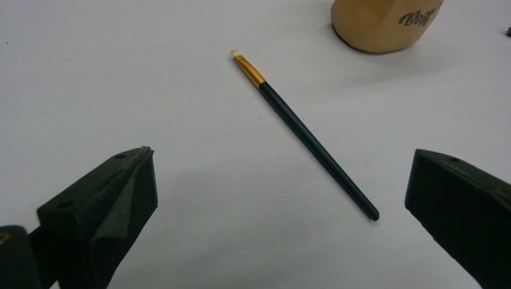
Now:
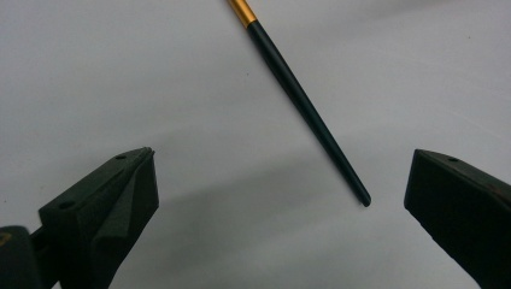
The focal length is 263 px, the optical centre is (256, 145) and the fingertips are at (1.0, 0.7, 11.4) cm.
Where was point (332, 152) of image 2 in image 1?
[337, 176]
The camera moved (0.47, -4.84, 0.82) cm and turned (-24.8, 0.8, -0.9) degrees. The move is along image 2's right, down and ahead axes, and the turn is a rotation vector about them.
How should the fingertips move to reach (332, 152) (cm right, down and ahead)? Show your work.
Match in image 1: (337, 176)
Lens distortion: small
Corrected for the turn = (337, 176) rotated by (24.8, -0.8, 0.9) degrees = (337, 61)
Parallax in y = 61 - 152 = -91 px
Pixels from centre = 61 - 145 = -84 px
Depth = (focal length * move down - pixels from centre * move ahead) / parallax = (263 * (-4.84) - (-84) * 0.82) / (-91) = (-1272.92 - (-68.88)) / (-91) = -1204.04 / (-91) = 13.2 cm
Right of the camera = (x - centre x) * depth / focal length = (332 - 256) * 13.2 / 263 = 3.8 cm
Down from the camera = (y - centre y) * depth / focal length = (152 - 145) * 13.2 / 263 = 0.4 cm
Offset = (right, down, depth) - fingertips = (3.8, 0.4, 13.2) - (1.0, 0.7, 11.4) = (2.8, -0.3, 1.8) cm
Between the fingers? no
